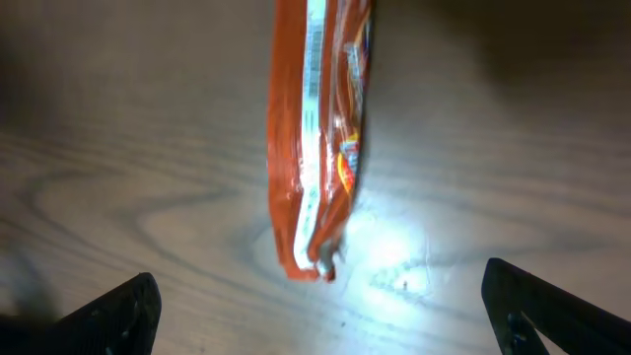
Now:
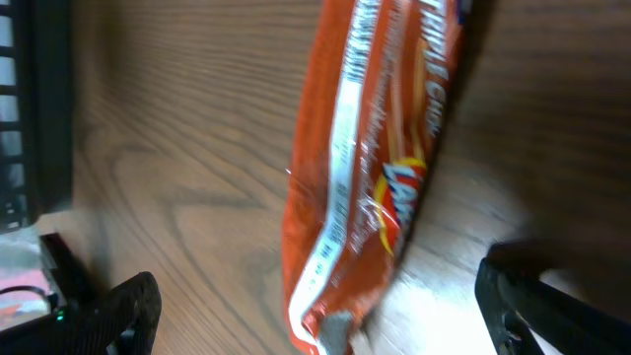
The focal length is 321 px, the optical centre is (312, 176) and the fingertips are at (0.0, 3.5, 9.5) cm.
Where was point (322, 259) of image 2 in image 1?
[308, 212]
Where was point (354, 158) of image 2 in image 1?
[320, 141]
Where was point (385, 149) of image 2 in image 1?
[339, 133]
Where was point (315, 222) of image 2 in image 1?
[296, 190]
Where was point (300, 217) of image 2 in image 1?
[283, 190]
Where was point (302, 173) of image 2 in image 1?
[280, 161]
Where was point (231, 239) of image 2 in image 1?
[210, 227]
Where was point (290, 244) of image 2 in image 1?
[279, 209]
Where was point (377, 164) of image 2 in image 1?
[336, 143]
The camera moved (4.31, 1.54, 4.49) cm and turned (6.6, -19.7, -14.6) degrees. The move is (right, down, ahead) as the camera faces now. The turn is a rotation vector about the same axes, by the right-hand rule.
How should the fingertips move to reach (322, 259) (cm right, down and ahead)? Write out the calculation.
Match in image 1: (308, 212)
Lens distortion: small
Corrected for the turn = (308, 212) rotated by (-6.6, 19.7, 14.6) degrees = (407, 265)
Parallax in x = 407 - 322 = 85 px
Pixels from centre = 407 - 312 = 95 px
Depth = (focal length · move right - pixels from centre · move ahead) / parallax = (321 · 4.31 - 95 · 4.49) / 85 = (1383.51 - 426.55) / 85 = 956.96 / 85 = 11.3 cm
Right of the camera = (x - centre x) · depth / focal length = (322 - 312) · 11.3 / 321 = 0.4 cm
Down from the camera = (y - centre y) · depth / focal length = (259 - 176) · 11.3 / 321 = 2.9 cm
Offset = (right, down, depth) - fingertips = (0.4, 2.9, 11.3) - (0.0, 3.5, 9.5) = (0.4, -0.6, 1.8) cm
If I closed now, would that point be between the fingertips? no
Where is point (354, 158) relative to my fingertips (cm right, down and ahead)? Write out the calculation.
Match in image 1: (320, 141)
Lens distortion: small
Corrected for the turn = (320, 141) rotated by (-6.6, 19.7, 14.6) degrees = (439, 195)
Parallax in x = 439 - 354 = 85 px
Pixels from centre = 439 - 312 = 127 px
Depth = (focal length · move right - pixels from centre · move ahead) / parallax = (321 · 4.31 - 127 · 4.49) / 85 = (1383.51 - 570.23) / 85 = 813.28 / 85 = 9.6 cm
Right of the camera = (x - centre x) · depth / focal length = (354 - 312) · 9.6 / 321 = 1.3 cm
Down from the camera = (y - centre y) · depth / focal length = (158 - 176) · 9.6 / 321 = -0.5 cm
Offset = (right, down, depth) - fingertips = (1.3, -0.5, 9.6) - (0.0, 3.5, 9.5) = (1.3, -4.0, 0.1) cm
If I closed now, would that point be between the fingertips? no
